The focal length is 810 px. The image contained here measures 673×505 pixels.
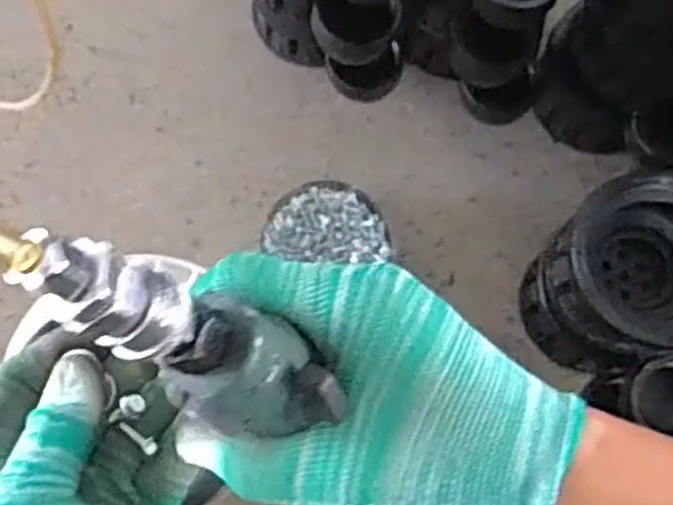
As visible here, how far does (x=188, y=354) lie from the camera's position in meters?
0.222

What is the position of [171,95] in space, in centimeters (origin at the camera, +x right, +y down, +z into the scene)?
(-17.8, -16.7, 85.9)

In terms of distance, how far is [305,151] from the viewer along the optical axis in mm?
860

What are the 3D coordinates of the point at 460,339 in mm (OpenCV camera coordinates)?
(41, 29, 274)

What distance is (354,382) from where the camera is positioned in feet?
0.865

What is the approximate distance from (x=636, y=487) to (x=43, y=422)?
20.5cm

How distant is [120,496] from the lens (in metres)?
0.317

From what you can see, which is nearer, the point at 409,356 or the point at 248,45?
the point at 409,356

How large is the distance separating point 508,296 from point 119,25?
0.511m

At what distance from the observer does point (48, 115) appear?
33.25 inches

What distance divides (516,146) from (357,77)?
0.200 meters

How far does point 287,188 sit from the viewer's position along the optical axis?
850mm

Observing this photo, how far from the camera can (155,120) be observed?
85.1 centimetres

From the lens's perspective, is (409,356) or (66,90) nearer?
(409,356)

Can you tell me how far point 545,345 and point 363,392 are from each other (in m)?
0.600

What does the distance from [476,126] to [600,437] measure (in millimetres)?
629

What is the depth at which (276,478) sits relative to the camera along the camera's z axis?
0.271 meters

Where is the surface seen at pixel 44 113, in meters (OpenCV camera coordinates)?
(-0.309, -0.147, 0.845)

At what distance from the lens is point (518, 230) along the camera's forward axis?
852mm

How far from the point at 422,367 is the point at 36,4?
792 millimetres
